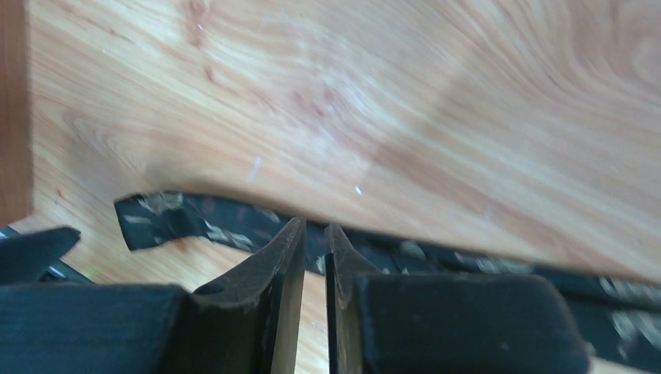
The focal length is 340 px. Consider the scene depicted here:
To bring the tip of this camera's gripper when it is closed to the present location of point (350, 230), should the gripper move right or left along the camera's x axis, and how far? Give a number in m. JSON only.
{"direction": "right", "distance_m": 0.021}

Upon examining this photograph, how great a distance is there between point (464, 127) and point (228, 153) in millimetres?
146

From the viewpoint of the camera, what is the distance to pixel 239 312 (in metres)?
0.049

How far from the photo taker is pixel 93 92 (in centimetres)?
24.3

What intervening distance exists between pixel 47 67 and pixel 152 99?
97mm

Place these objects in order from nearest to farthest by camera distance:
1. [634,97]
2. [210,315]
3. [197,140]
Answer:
[210,315] → [634,97] → [197,140]

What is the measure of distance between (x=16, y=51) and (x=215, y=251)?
0.682 feet

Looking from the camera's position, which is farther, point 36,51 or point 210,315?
point 36,51

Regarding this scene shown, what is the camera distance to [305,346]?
0.268m

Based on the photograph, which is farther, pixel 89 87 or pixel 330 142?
pixel 89 87

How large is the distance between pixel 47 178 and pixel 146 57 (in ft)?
0.579

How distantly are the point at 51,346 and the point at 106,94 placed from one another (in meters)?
0.262

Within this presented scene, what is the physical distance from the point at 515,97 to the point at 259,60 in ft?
0.446

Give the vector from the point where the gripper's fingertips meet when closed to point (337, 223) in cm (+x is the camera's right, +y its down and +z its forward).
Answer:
(1.3, 0.7, 6.6)

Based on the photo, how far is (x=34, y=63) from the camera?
25.1cm

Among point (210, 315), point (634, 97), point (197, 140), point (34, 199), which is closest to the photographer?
point (210, 315)

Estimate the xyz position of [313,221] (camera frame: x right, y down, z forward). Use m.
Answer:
(-0.009, 0.024, 0.221)

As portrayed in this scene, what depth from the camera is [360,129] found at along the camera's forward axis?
188mm

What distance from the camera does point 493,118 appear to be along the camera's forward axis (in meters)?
0.164

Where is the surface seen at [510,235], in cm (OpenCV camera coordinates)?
(10.0, 2.8, 18.2)

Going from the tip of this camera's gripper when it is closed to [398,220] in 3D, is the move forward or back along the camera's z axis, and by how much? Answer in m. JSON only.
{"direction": "forward", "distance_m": 0.051}

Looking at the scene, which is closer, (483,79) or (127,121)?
(483,79)

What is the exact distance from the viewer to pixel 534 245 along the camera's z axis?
0.591ft

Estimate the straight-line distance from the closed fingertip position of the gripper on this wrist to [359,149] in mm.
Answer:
63

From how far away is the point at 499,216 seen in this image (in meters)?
0.180

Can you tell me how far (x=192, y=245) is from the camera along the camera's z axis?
0.268 m

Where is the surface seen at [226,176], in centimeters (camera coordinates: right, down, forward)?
(-7.0, -0.6, 23.1)
